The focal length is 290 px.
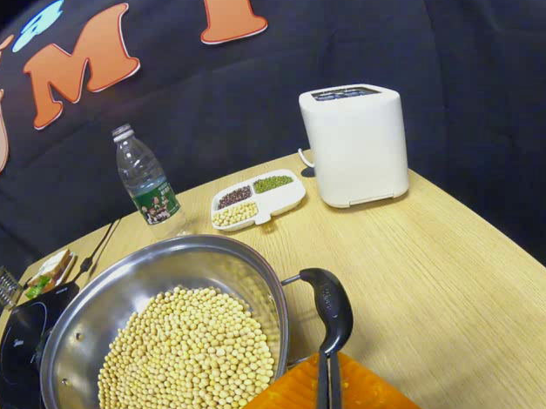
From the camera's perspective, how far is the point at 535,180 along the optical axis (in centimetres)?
46.7

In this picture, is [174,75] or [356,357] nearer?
[356,357]

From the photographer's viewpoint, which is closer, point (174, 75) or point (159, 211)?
point (159, 211)

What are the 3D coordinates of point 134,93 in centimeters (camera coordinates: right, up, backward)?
(-37.0, 33.1, -60.4)

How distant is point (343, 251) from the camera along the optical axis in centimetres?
30.7

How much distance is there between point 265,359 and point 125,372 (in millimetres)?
167

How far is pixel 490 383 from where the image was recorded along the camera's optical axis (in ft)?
0.364

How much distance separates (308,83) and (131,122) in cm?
47.5

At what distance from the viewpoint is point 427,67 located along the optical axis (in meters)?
0.635

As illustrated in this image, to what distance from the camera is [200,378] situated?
0.195 meters

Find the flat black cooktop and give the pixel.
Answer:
[19, 352]

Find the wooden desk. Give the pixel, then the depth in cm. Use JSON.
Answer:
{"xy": [464, 309], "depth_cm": 18.0}

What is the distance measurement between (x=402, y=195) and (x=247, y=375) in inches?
13.09

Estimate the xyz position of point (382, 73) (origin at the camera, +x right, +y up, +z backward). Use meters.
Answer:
(0.278, 0.425, -0.653)

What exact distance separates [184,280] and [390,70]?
29.75 inches

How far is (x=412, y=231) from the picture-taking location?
0.980ft

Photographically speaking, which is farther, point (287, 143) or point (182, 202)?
point (287, 143)

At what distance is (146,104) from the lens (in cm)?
62.9

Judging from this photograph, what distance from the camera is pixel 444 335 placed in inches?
6.59
